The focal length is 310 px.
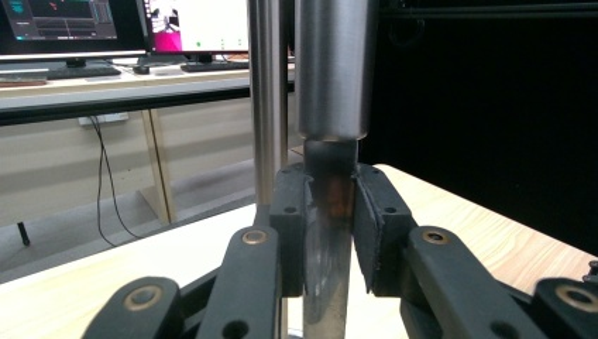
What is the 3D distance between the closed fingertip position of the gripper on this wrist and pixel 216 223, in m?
0.429

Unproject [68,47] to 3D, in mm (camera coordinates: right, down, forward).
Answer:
(-986, -523, 1296)

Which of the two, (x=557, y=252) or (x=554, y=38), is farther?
(x=554, y=38)

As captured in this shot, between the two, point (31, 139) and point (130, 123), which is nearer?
point (31, 139)

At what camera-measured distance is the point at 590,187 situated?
0.920 metres

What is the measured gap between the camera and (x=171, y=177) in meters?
1.424

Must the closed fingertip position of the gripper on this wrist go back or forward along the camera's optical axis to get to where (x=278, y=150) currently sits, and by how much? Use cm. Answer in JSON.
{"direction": "forward", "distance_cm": 4.7}

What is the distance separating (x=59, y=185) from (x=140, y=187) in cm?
28.6

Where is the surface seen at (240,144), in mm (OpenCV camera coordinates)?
(-311, -132, 1626)

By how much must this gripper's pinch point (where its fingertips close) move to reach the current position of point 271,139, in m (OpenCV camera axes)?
(-0.024, -0.023, 0.045)

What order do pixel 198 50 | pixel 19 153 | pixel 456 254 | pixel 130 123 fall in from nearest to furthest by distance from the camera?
pixel 456 254 → pixel 19 153 → pixel 130 123 → pixel 198 50

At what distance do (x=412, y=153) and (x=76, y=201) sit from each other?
1422 mm

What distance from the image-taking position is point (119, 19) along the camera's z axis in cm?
138.4

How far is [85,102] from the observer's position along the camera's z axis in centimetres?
85.3

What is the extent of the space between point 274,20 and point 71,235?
174.4 cm

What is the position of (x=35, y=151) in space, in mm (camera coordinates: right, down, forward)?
(-918, -63, 1059)

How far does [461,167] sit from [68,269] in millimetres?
1264

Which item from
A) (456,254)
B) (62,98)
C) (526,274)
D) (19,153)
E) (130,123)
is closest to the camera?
(456,254)

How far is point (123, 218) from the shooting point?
1570 millimetres

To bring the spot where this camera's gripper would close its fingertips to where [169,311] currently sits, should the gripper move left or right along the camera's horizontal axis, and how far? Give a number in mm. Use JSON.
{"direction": "left", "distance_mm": 32}

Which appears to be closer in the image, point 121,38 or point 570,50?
point 570,50

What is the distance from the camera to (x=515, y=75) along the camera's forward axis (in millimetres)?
1002

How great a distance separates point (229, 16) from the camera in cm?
164.1

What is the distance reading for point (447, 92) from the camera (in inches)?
47.07

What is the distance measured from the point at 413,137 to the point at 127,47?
139.9cm

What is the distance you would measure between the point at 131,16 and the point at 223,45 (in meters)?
0.451

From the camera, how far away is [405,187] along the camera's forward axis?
0.646 metres
